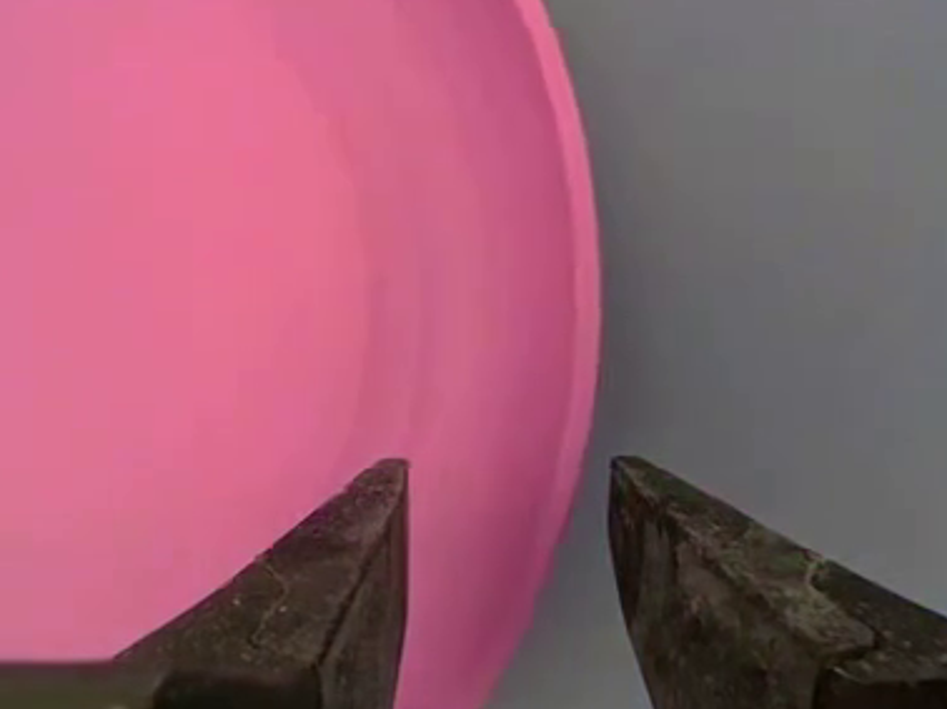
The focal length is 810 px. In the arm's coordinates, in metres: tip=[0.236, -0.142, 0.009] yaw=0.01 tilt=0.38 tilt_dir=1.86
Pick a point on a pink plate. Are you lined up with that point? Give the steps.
Pink plate: at (113, 219)
Going straight down, the gripper lands at: (516, 498)
Error right in the image ~ -0.072 m
Error up in the image ~ 0.046 m
Image right, in the arm's axes = (cos(yaw), sin(yaw)) = (cos(0.01), sin(0.01)) = (1.000, 0.010)
Image up, in the arm's axes = (-sin(yaw), cos(yaw)) = (-0.010, 1.000)
Move = error right * image right + error up * image up = -0.072 * (1.000, 0.010) + 0.046 * (-0.010, 1.000) = (-0.072, 0.045) m
Target = tip + move = (0.236, -0.142) + (-0.072, 0.045) = (0.164, -0.097) m
Distance to move = sqrt((-0.072)**2 + 0.045**2) = 0.085 m
Lined up (within 0.02 m)? 0.085 >= 0.02, so no
